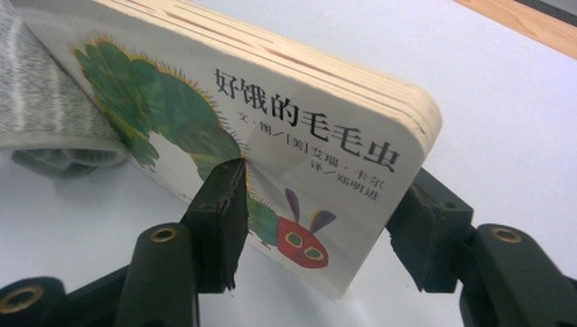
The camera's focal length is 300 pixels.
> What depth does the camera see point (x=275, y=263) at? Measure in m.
0.166 m
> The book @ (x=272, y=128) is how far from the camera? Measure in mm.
75 mm
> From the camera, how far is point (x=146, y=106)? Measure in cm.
11.9 cm
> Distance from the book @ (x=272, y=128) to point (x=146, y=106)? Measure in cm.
7.0 cm
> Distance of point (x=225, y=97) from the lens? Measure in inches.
3.1 in
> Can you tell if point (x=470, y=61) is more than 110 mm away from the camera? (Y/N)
Y
